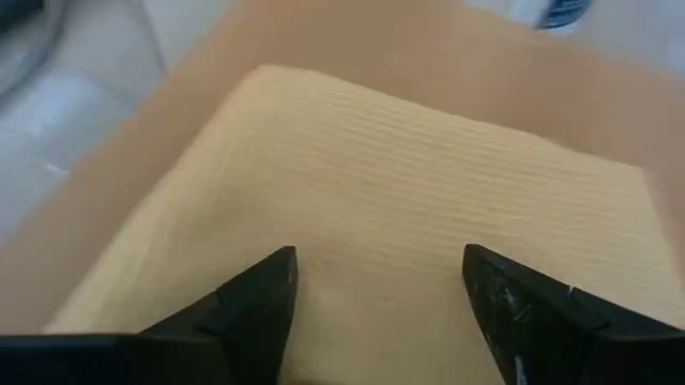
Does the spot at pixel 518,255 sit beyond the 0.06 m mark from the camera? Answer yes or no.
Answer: yes
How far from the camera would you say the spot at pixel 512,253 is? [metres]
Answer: approximately 0.120 m
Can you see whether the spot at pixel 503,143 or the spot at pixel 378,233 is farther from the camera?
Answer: the spot at pixel 503,143
